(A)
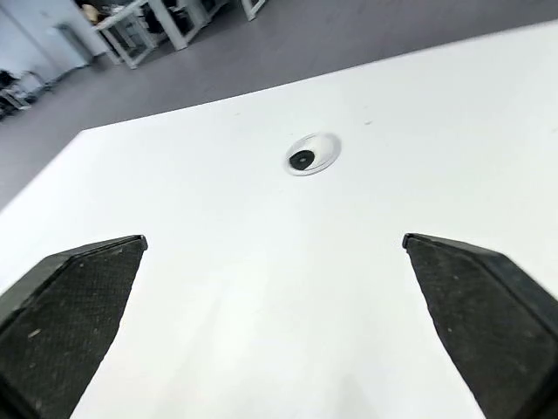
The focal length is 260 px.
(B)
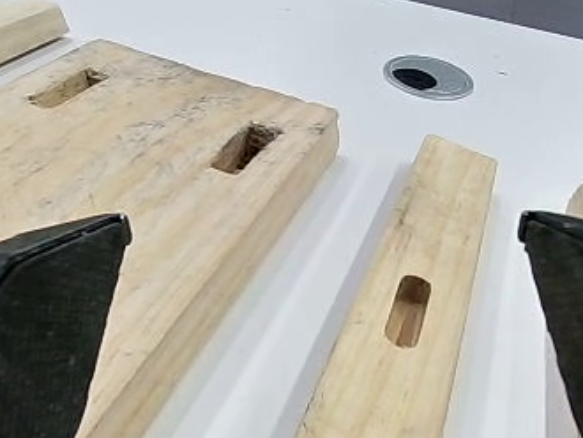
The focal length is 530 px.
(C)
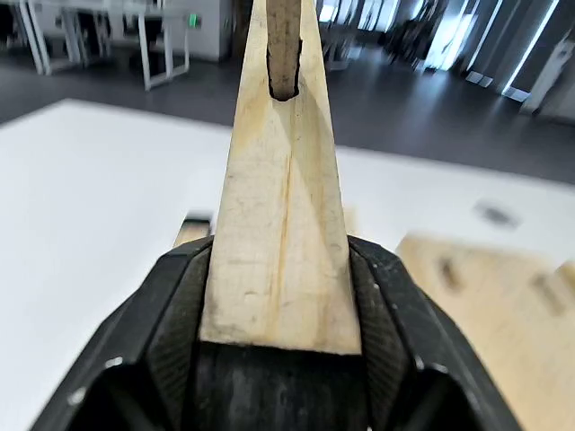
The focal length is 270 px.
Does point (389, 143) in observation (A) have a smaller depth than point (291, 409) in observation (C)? no
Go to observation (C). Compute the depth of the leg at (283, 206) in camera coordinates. 86 millimeters
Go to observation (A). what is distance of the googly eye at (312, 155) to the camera 315 millimeters
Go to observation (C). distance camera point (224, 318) 69 millimeters
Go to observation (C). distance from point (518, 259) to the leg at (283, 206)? 282 millimeters
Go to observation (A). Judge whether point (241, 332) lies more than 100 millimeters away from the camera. yes
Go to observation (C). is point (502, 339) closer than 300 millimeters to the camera yes
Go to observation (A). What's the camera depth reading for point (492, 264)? 63 millimeters
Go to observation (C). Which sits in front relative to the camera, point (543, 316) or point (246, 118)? point (246, 118)
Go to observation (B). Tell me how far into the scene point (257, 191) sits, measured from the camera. 200 millimeters
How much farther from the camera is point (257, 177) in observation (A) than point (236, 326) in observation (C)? 280 millimeters
